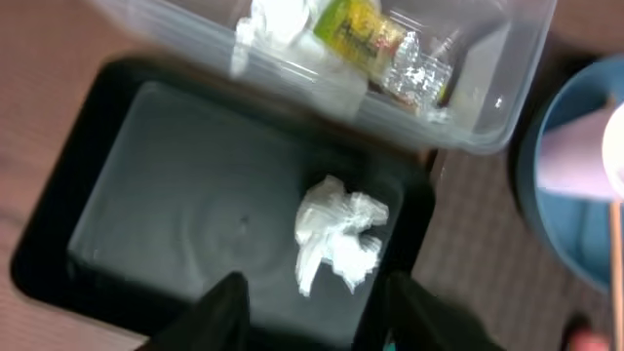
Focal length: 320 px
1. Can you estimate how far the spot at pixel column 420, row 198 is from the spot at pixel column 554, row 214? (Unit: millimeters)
About 138mm apart.
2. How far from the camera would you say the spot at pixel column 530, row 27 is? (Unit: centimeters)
Around 21.0cm.
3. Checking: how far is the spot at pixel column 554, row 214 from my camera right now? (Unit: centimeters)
It's roughly 29.5cm from the lens.
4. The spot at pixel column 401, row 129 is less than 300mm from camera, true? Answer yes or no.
Yes.
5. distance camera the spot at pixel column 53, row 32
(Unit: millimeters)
Depth: 259mm.
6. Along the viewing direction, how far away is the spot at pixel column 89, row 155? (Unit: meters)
0.249m or so.
